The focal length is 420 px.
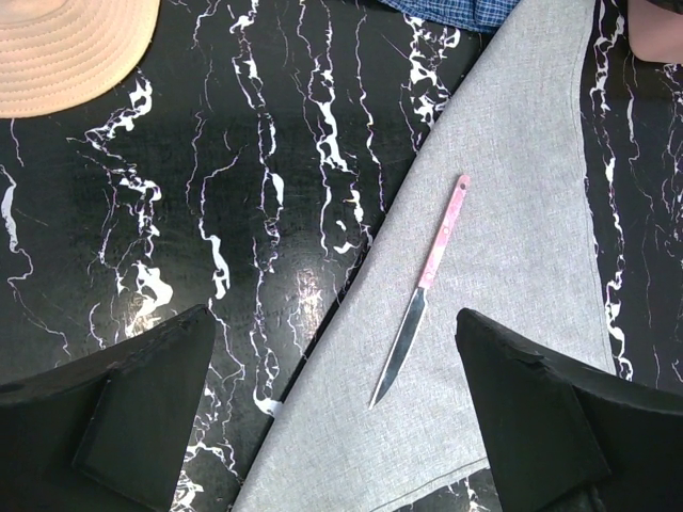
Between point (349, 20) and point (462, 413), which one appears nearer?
point (349, 20)

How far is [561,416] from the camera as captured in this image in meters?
0.082

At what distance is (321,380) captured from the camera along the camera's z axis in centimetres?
35.7

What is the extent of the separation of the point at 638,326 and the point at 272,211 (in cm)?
43.7

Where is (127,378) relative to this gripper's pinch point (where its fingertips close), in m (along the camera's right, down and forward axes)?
(-0.043, 0.005, -0.063)

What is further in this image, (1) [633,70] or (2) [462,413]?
(1) [633,70]

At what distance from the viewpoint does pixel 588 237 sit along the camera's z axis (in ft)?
1.482

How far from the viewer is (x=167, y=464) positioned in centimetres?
10.8

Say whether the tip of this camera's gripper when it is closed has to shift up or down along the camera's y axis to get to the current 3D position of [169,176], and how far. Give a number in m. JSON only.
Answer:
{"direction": "up", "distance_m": 0.086}

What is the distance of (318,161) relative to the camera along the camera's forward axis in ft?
1.199

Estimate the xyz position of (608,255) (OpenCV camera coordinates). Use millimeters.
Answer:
(298, -5, 461)

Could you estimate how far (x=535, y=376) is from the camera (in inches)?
3.64

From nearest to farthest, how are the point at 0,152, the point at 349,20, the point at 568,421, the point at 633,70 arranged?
the point at 568,421, the point at 0,152, the point at 349,20, the point at 633,70

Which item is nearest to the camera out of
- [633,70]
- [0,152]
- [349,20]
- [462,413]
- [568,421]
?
[568,421]

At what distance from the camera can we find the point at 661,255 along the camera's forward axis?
0.484m

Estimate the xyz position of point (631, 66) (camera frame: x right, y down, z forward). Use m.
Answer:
(0.326, -0.219, 0.465)

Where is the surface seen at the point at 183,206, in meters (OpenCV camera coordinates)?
(-0.129, -0.043, 0.334)

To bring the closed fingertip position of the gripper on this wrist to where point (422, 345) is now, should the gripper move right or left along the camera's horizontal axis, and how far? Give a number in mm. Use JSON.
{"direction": "right", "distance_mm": 77}

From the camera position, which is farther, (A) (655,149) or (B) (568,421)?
(A) (655,149)

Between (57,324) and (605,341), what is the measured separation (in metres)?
0.533

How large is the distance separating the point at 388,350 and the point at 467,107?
9.52 inches

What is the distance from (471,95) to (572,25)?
0.126m

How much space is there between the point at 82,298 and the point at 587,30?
0.519 m

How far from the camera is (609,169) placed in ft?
1.507

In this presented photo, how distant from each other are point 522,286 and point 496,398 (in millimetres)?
343

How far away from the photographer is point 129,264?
324 mm

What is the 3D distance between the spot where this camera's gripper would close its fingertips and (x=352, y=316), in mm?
213
